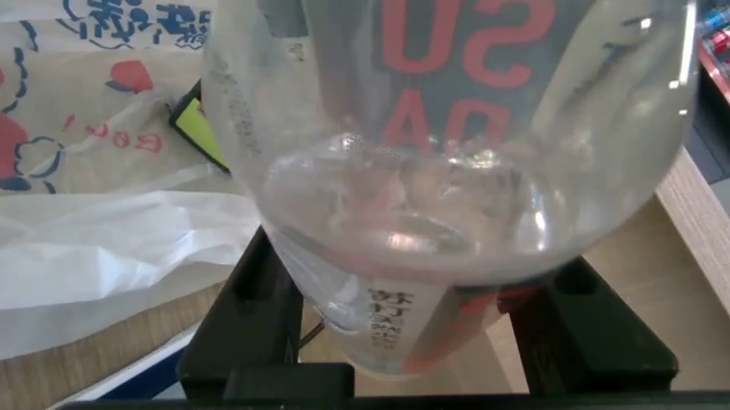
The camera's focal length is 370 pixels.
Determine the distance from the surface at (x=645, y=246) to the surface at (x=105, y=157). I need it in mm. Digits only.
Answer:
391
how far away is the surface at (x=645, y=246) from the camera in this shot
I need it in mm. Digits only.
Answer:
293
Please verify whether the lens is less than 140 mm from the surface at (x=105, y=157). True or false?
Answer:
False
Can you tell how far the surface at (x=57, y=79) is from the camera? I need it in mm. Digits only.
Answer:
217
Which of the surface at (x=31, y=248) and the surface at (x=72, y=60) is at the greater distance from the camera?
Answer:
surface at (x=72, y=60)
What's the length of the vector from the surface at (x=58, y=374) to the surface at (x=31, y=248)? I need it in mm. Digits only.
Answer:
67
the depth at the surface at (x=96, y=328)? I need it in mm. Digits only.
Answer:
174
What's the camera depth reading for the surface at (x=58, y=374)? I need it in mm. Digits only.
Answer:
162
